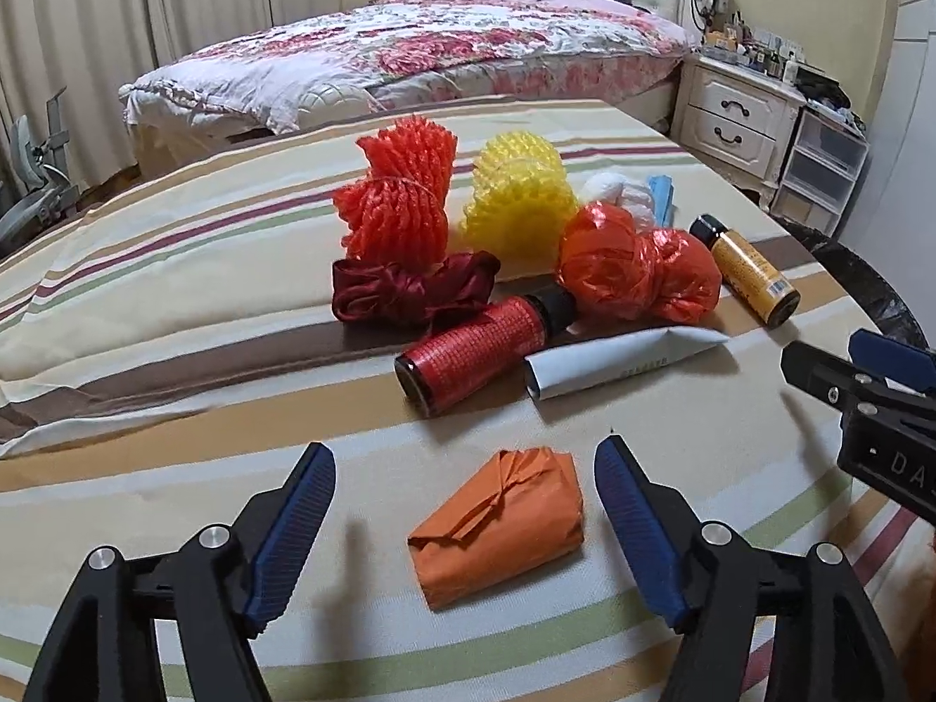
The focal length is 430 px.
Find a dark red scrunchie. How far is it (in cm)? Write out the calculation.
Position in the image: (409, 290)
Edge pixels: (333, 296), (493, 287)
Apparent size = sqrt((493 - 333)^2 + (296 - 287)^2) = 160 px
Physical size ≈ 6.5 cm
Depth = focal length * physical size / apparent size = 430 * 6.5 / 160 = 17.5 cm
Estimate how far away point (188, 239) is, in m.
0.236
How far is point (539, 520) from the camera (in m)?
0.107
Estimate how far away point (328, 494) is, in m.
0.109
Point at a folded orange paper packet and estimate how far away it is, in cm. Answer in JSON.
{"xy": [501, 531], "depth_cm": 10.7}
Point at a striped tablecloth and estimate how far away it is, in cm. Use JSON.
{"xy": [107, 429], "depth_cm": 14.0}
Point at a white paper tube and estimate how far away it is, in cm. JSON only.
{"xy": [613, 361], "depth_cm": 15.0}
